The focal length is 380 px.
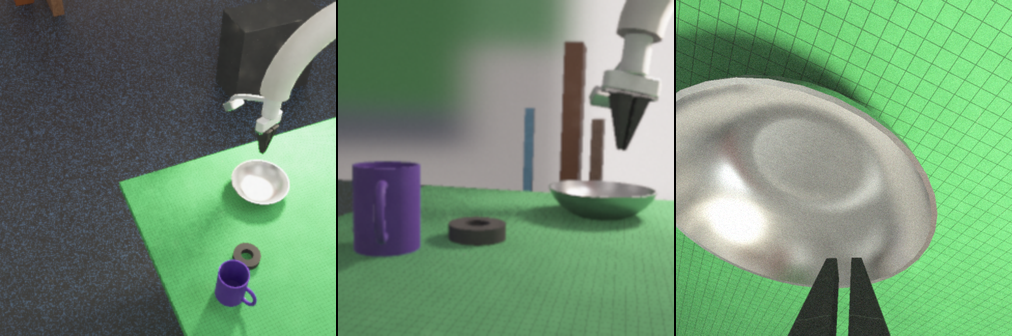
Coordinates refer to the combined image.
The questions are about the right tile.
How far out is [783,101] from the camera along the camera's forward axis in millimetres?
212

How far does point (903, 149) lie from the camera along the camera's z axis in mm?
171

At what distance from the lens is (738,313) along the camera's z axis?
0.42 metres

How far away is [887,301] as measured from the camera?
0.35m

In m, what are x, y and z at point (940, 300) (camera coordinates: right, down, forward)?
(0.085, 0.117, 0.334)

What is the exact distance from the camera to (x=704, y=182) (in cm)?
25.1

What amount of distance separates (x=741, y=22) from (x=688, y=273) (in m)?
0.28

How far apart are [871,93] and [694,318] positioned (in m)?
0.38

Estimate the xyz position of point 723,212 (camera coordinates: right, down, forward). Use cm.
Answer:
(-8.1, 3.0, 26.5)

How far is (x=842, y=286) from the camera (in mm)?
263

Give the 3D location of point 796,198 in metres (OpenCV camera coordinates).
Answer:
(-0.033, 0.021, 0.268)

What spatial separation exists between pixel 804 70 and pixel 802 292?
237mm

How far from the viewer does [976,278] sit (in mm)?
301

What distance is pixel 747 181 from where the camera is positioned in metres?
0.26

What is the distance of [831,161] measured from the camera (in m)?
0.24

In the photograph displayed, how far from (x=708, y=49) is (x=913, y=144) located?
0.12m
